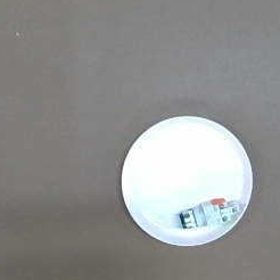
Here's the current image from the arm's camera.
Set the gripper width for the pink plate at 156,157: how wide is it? Approx. 18.8 centimetres.
